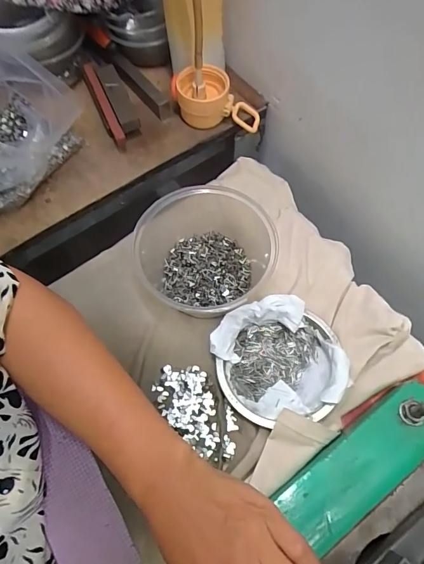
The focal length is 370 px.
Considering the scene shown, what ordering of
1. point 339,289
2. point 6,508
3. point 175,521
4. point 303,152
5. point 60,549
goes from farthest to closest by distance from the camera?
point 303,152 → point 339,289 → point 60,549 → point 6,508 → point 175,521

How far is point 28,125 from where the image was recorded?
1.452ft

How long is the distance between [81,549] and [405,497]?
0.901 ft

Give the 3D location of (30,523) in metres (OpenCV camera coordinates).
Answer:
(-0.152, 0.202, 0.312)

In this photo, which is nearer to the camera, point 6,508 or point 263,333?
point 6,508

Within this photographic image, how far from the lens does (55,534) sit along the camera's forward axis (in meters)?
0.331

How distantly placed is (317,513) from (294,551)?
0.080 meters

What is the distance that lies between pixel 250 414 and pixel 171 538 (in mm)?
133

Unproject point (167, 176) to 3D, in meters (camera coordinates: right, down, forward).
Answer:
(-0.063, -0.150, 0.529)

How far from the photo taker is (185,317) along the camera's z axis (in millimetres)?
417

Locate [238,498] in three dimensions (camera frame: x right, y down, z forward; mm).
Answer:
(18, 145, 250)

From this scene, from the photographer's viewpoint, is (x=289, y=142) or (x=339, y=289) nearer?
(x=339, y=289)

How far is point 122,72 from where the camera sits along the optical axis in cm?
49.9

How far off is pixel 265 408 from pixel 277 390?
24mm

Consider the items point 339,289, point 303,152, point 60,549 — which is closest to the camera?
point 60,549

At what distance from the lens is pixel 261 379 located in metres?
0.383

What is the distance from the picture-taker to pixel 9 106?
463 mm

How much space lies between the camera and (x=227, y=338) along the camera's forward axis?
0.382 m

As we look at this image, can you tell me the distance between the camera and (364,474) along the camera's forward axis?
30.6 cm

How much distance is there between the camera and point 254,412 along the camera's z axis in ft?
1.167

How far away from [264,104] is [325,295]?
11.19 inches

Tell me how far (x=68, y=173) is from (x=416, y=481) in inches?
18.78

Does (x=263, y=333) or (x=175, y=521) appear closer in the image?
(x=175, y=521)
